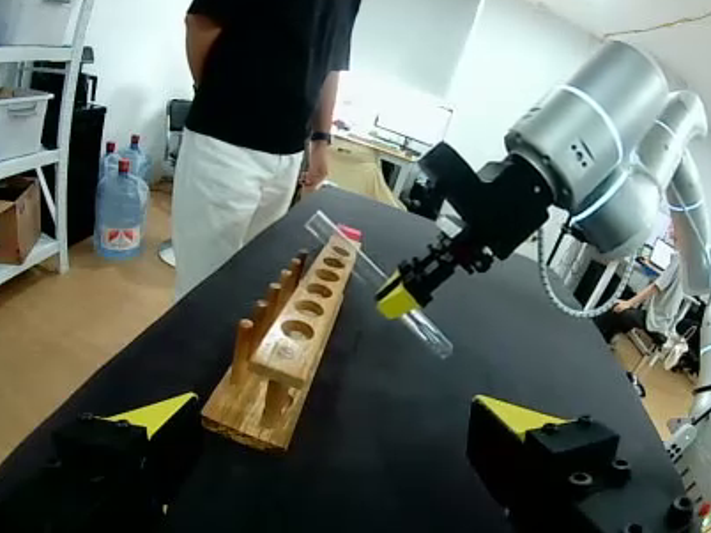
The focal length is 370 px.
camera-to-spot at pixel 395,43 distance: 251.3 cm
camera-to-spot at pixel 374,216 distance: 85.3 cm
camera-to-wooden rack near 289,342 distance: 23.6 cm
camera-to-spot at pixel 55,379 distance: 90.5 cm
